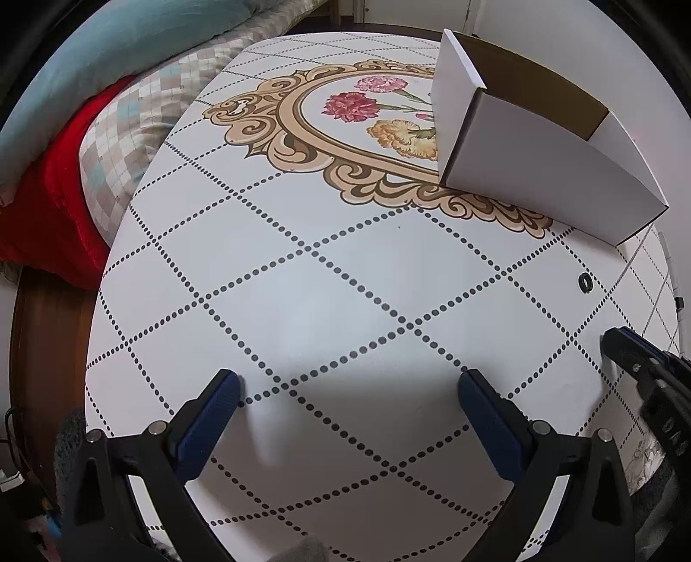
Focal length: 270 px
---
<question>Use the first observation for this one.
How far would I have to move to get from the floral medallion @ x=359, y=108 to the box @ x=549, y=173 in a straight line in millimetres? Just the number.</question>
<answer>143</answer>
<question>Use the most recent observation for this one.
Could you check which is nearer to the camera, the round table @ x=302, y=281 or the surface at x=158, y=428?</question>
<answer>surface at x=158, y=428</answer>
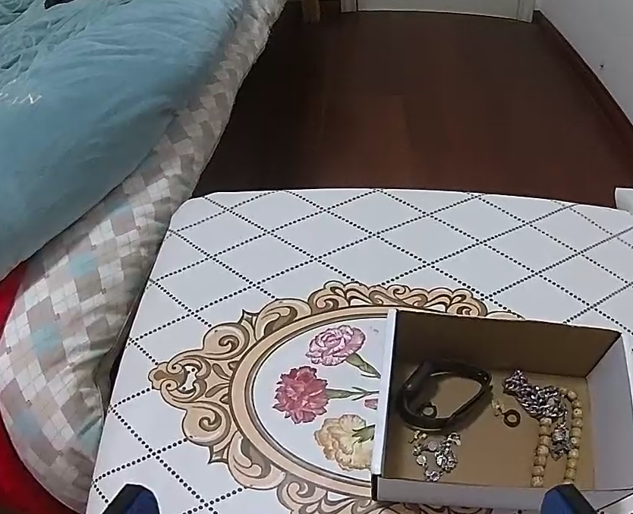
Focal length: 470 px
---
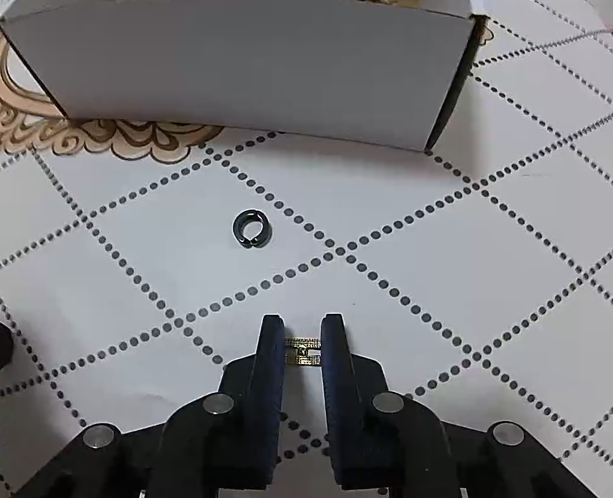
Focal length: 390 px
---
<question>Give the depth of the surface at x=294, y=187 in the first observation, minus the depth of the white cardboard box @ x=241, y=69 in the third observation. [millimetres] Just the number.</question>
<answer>20</answer>
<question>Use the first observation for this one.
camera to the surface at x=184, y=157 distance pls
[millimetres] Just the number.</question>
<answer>158</answer>
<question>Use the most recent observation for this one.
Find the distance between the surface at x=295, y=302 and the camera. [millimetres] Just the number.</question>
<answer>135</answer>
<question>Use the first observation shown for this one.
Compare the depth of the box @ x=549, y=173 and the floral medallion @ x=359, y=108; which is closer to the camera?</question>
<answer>box</answer>
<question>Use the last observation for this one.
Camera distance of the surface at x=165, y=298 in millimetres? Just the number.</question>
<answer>136</answer>
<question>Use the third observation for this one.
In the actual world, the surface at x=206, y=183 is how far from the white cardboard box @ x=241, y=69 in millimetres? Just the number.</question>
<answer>48</answer>
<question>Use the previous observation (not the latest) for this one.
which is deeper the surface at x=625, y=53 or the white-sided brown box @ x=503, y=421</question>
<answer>surface at x=625, y=53</answer>
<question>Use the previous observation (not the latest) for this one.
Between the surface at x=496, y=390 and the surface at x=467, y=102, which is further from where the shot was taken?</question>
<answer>surface at x=467, y=102</answer>
